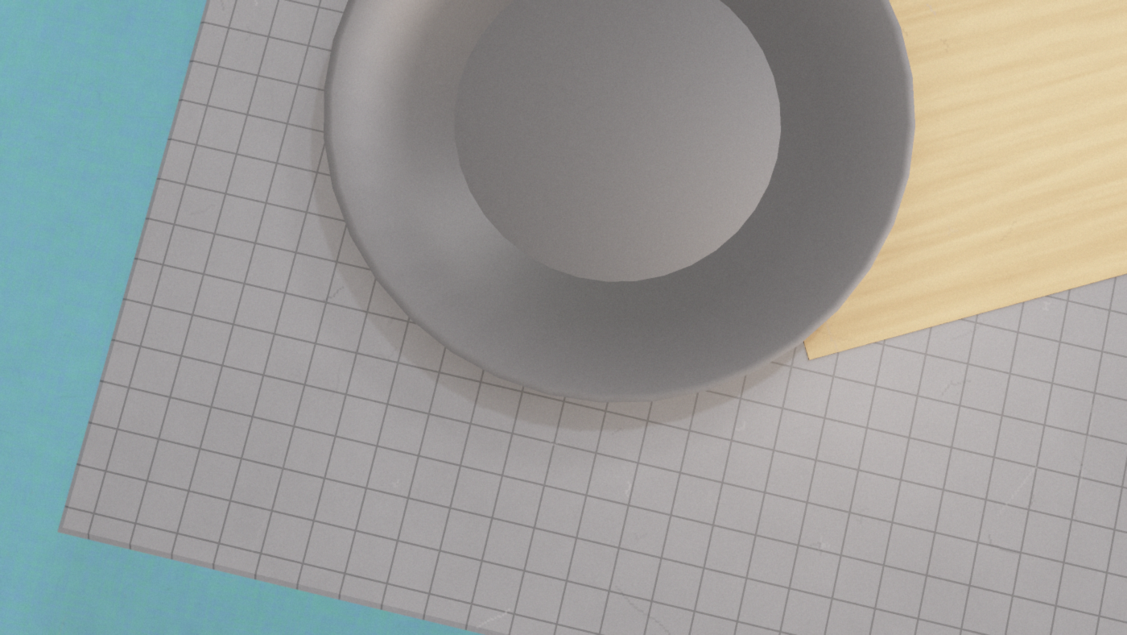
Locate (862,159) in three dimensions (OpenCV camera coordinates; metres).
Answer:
(0.100, -0.052, 0.492)

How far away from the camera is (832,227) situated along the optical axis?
489 millimetres

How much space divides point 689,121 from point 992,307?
12.0 centimetres

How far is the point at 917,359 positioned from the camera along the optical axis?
49.8 centimetres

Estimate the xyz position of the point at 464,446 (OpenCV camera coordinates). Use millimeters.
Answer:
(-33, 43, 495)

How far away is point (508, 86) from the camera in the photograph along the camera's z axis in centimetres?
50.7

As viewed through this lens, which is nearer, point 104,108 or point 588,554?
point 588,554

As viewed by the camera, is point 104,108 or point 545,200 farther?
point 104,108

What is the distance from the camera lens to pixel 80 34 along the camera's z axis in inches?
53.85

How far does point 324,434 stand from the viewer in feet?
1.63

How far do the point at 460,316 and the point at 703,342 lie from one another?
8.0 cm

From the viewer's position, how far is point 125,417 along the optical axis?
1.631 ft

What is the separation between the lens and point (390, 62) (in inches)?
19.66

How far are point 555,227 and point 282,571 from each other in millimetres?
146

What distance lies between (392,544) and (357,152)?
0.13m

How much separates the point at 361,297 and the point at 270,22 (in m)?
0.10

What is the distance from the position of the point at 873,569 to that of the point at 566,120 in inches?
7.19

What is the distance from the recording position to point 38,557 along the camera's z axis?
4.257ft

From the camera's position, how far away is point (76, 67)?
136.3 cm

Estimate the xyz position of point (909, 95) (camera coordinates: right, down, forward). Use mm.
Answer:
(115, -74, 490)
